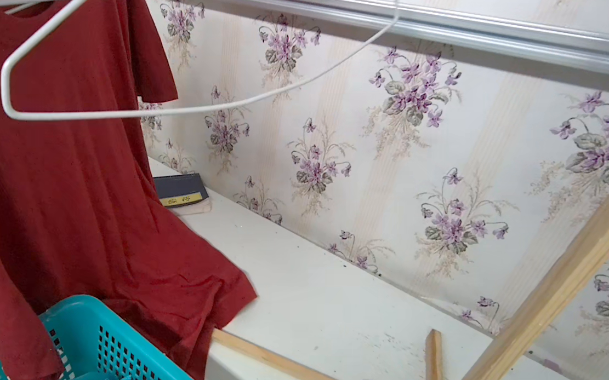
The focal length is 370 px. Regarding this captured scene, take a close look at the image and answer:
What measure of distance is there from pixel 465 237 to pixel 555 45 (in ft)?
0.884

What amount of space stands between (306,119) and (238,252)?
0.253 metres

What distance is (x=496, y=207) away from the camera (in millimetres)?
598

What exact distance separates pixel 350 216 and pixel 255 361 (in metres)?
0.304

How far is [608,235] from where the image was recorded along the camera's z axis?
0.308 metres

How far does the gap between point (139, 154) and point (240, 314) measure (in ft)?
0.943

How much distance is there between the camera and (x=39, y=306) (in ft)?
1.214

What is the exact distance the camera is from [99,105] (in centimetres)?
42.5

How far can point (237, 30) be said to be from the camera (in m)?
0.659

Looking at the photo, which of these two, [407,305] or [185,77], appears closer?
[407,305]

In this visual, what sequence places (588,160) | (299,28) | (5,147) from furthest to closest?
(299,28), (588,160), (5,147)

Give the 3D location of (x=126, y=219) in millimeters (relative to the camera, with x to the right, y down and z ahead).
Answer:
(-267, 41, 512)

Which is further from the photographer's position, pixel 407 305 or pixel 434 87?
pixel 407 305

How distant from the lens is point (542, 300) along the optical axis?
35.0 cm

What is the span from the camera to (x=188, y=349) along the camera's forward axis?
17.64 inches

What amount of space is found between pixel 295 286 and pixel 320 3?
0.402m

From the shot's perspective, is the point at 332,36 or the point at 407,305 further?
the point at 407,305

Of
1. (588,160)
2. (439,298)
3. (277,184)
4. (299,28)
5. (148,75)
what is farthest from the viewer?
(277,184)

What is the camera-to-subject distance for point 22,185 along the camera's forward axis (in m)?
0.312

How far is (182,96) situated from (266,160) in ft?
0.769

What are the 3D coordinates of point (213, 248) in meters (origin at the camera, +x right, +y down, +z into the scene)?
(-0.160, 0.095, 0.624)

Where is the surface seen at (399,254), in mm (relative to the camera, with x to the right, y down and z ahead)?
(153, 104, 687)

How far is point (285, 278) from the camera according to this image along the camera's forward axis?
632 mm
